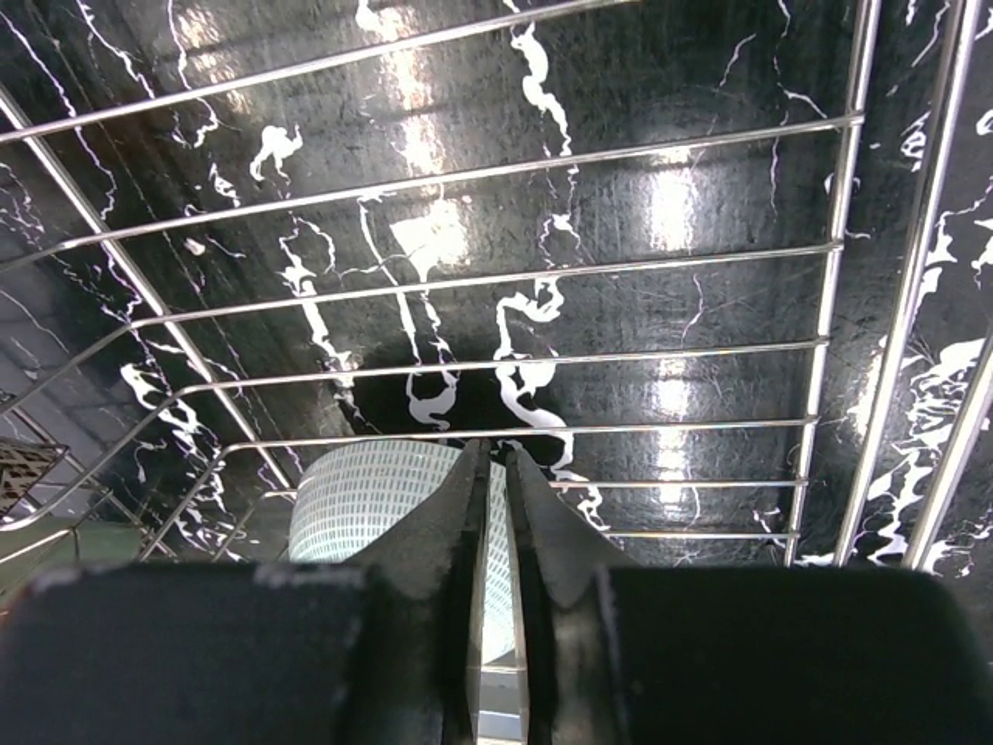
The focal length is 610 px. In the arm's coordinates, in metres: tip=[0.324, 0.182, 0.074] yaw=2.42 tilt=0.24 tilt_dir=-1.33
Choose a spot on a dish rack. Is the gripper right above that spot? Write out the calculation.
Dish rack: pixel (956, 42)
Where the gripper would land: (537, 305)
Gap right in the picture ≈ 0.088 m
Gap up in the picture ≈ 0.082 m
Picture right, in the arm's axes = (cos(yaw), sin(yaw)) = (cos(2.42), sin(2.42)) = (-0.751, 0.661)
Picture up, in the arm's axes = (-sin(yaw), cos(yaw)) = (-0.661, -0.751)
Move = gap right * picture right + gap up * picture up = 0.088 * (-0.751, 0.661) + 0.082 * (-0.661, -0.751) = (-0.120, -0.003) m
Goal = tip + move = (0.324, 0.182) + (-0.120, -0.003) = (0.204, 0.179) m
Length of the move = sqrt((-0.120)^2 + (-0.003)^2) = 0.120 m
Lined up (within 0.02 m)? 0.120 >= 0.02, so no
